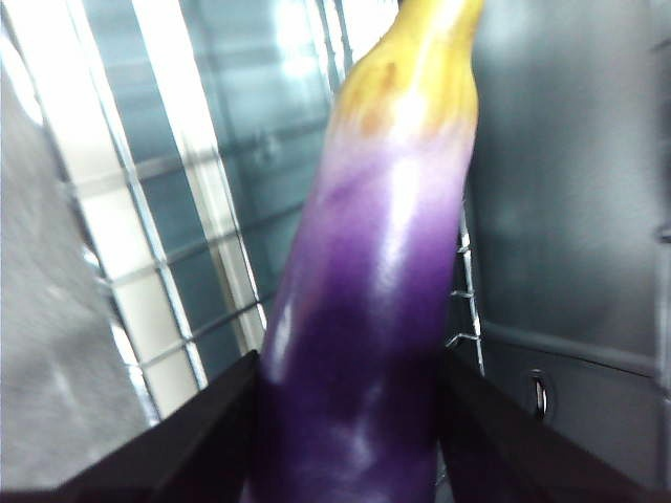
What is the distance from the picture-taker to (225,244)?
0.736ft

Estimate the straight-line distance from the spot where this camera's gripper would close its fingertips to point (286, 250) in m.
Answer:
0.135

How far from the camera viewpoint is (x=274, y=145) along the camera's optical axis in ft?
0.788

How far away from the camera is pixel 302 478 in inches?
3.60

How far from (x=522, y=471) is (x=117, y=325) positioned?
0.169 metres

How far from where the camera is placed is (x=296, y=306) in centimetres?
9.7

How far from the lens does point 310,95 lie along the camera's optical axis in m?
0.254

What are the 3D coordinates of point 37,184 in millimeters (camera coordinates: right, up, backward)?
(-107, 23, -166)

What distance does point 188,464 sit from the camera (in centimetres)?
7.5

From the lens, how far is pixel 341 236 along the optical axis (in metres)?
0.097

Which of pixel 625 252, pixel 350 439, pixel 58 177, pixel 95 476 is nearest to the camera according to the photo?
pixel 95 476

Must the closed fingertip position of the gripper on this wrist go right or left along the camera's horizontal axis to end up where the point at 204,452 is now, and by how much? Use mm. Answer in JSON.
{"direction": "left", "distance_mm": 25}

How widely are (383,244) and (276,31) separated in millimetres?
179

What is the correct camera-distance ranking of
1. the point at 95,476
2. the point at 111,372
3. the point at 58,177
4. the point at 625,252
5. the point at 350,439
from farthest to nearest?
the point at 625,252 → the point at 111,372 → the point at 58,177 → the point at 350,439 → the point at 95,476

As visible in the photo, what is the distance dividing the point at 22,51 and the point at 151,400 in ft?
0.465

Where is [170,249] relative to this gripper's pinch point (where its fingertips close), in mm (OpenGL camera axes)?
(-76, 30, -81)

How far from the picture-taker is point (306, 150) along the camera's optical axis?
0.255 m

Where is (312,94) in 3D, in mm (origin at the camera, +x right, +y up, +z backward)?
(-17, 84, -255)

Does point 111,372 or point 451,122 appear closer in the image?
point 451,122

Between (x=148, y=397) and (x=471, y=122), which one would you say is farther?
(x=148, y=397)

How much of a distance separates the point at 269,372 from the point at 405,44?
0.248 ft

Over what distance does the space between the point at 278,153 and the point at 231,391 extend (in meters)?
0.166

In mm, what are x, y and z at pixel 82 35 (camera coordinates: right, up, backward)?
(-94, 78, -171)

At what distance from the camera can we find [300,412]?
93 mm

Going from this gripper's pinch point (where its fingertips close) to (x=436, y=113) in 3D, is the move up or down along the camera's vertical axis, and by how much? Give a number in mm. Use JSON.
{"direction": "up", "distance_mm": 58}

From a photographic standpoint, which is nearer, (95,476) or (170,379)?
(95,476)

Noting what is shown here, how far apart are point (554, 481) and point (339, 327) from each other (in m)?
0.044
